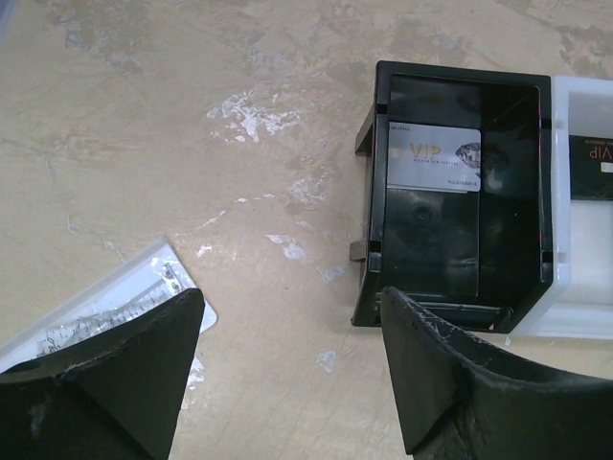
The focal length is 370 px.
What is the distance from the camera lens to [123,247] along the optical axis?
30.1 cm

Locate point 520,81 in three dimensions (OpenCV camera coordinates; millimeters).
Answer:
(139, -101, 245)

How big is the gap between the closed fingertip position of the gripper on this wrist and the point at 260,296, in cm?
16.0

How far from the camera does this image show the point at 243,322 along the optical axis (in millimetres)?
300

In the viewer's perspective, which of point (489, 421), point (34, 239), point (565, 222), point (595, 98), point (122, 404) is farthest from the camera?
point (34, 239)

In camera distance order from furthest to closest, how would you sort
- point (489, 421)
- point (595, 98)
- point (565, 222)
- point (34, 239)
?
point (34, 239)
point (595, 98)
point (565, 222)
point (489, 421)

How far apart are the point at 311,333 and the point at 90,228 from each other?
7.86 inches

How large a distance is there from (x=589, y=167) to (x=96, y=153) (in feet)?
1.37

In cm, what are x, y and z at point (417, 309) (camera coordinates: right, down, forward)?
(3.3, 2.4, 11.6)

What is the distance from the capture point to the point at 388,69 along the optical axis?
23.9 centimetres

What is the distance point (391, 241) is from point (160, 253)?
18.8 centimetres

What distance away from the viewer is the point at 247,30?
1.067 feet

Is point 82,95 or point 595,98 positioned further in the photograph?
point 82,95

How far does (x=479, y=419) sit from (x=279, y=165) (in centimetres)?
27.1

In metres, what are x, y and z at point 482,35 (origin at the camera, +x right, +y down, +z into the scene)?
(0.155, -0.179, 0.335)

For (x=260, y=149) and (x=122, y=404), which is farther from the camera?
(x=260, y=149)

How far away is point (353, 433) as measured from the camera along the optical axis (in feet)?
0.97

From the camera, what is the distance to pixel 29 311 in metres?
0.29

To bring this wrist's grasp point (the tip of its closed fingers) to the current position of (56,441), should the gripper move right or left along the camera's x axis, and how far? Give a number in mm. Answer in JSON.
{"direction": "left", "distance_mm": 34}

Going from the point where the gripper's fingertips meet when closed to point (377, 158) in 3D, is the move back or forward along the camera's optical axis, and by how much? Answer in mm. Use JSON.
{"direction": "forward", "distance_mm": 85}

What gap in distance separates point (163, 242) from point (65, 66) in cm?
17.6

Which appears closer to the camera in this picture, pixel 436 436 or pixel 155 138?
pixel 436 436

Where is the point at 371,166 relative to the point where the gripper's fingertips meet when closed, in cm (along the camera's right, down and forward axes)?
(4.6, -6.7, 8.8)

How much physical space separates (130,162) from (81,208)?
0.179 ft

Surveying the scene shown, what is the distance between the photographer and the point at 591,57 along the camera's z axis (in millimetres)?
338

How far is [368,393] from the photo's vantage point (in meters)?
0.30

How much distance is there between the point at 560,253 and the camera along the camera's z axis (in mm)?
233
